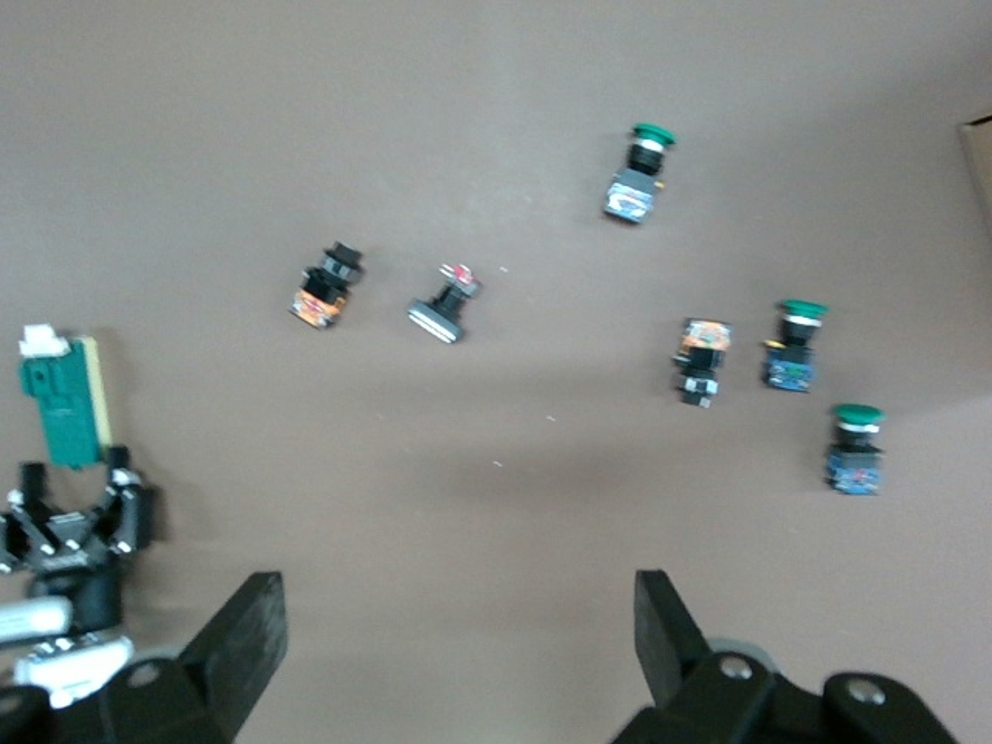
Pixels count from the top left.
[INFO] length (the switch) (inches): 5.4
